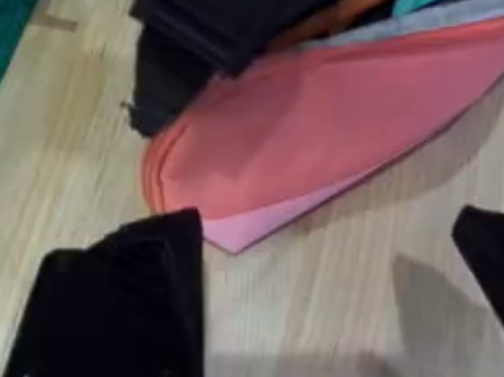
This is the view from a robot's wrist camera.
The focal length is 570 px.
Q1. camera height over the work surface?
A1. The camera is 29.6cm above the work surface.

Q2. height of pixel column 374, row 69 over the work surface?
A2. Pixel column 374, row 69 is 8.2cm above the work surface.

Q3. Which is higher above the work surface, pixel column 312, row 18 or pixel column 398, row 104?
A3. The one that's higher is pixel column 398, row 104.

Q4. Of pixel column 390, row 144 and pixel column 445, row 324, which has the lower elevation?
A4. Of pixel column 390, row 144 and pixel column 445, row 324, pixel column 445, row 324 is lower.

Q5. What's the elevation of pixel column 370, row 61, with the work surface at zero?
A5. Relative to the work surface, the height of pixel column 370, row 61 is 8.7cm.

